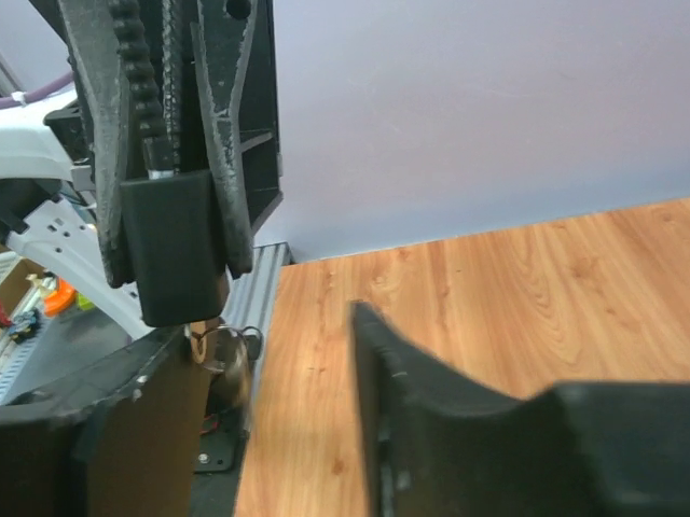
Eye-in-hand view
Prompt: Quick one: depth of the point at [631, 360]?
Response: approximately 52.3cm

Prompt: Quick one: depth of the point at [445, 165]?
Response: approximately 71.0cm

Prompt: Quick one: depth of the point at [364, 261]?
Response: approximately 74.2cm

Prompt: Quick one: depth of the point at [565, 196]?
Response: approximately 73.8cm

